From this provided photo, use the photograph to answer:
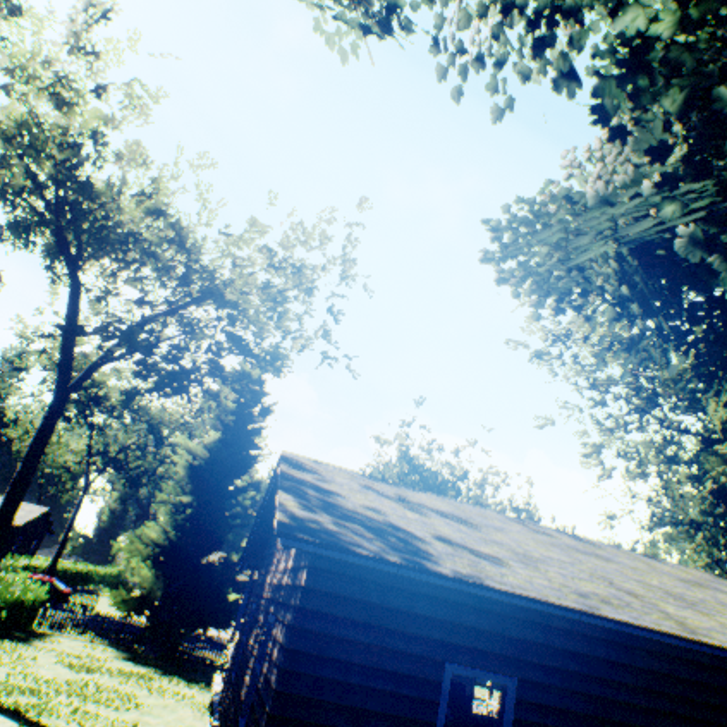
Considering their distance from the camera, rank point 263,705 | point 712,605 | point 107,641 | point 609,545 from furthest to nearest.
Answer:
point 107,641 → point 609,545 → point 712,605 → point 263,705

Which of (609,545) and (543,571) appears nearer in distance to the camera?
(543,571)

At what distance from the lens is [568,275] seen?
11863mm

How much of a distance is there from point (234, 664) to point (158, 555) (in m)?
17.5

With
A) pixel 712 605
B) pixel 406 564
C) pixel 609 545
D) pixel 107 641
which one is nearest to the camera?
pixel 406 564

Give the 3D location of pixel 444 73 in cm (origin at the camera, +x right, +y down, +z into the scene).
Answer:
(154, -550, 1005)

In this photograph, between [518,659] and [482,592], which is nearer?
[482,592]

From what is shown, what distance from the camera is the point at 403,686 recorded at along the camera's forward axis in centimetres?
714

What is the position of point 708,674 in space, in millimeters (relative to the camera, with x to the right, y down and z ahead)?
(5173, 4638, 8082)

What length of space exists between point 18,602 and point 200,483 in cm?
894

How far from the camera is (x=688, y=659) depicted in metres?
8.09

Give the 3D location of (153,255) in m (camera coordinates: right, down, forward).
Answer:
(-8.61, -4.53, 23.32)

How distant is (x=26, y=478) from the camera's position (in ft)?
60.6

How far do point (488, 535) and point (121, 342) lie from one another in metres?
16.5

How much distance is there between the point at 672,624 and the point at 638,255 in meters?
6.46

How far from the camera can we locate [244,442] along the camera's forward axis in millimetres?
32280

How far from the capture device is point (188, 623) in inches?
1140

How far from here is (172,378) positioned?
20.5 metres

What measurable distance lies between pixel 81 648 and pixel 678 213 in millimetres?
29264

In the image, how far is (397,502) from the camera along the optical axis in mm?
10480

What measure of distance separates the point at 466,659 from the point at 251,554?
35.7ft

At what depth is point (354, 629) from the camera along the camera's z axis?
7239 millimetres

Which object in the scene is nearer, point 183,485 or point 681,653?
point 681,653
